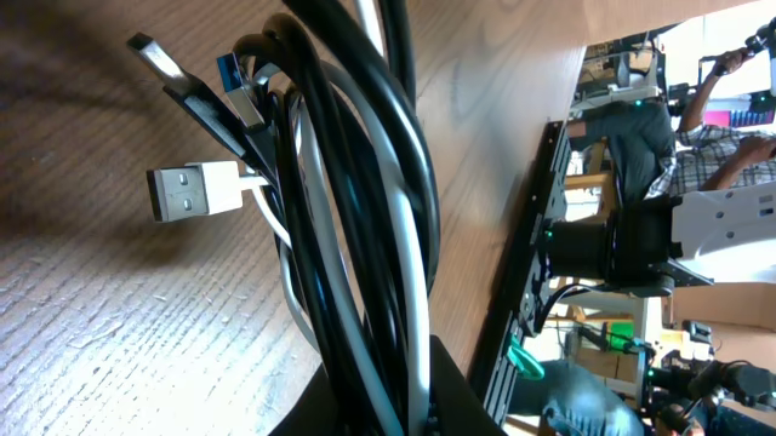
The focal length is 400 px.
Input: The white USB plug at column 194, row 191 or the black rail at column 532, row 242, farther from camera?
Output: The black rail is the farther one.
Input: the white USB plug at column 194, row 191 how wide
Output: It's about 1.7 cm across.
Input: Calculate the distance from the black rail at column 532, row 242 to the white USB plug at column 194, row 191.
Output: It's about 37.6 cm.
